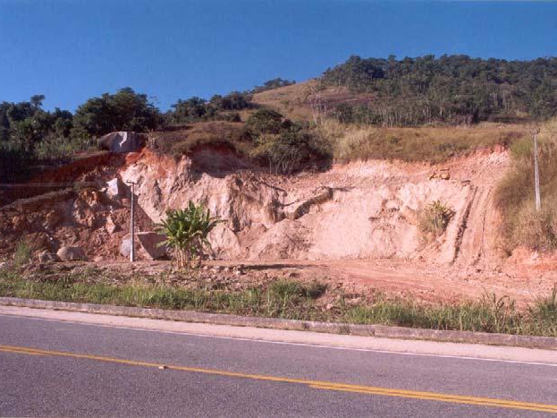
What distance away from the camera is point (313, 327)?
11.7m

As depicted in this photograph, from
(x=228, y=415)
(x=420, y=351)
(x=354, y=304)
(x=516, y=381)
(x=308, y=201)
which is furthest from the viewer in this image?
(x=308, y=201)

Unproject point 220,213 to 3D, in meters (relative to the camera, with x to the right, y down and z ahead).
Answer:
(-3.19, 0.25, 32.70)

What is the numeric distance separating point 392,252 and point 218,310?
15.7m

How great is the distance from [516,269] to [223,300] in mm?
13128

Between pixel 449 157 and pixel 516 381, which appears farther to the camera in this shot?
pixel 449 157

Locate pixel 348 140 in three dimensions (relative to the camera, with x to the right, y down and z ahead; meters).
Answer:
(4.27, -4.16, 36.49)

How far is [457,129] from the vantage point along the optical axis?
36.2 metres

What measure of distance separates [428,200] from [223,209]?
10939mm

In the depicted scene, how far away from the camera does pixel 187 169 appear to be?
34954mm

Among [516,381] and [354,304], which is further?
[354,304]

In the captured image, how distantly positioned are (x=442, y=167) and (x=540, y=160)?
559cm

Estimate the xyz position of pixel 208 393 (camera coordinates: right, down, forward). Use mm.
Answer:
(-800, 2114, 6842)

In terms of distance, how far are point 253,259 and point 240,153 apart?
997 centimetres

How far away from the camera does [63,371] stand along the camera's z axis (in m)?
7.75

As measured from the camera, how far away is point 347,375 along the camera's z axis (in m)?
7.78

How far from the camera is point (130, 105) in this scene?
1650 inches

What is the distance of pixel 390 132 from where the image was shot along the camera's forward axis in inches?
1431

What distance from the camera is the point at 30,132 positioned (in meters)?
41.6

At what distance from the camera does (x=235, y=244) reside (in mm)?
31273

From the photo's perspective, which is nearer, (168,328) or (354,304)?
(168,328)

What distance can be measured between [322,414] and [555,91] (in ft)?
226

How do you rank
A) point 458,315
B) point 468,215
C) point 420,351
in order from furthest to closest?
1. point 468,215
2. point 458,315
3. point 420,351
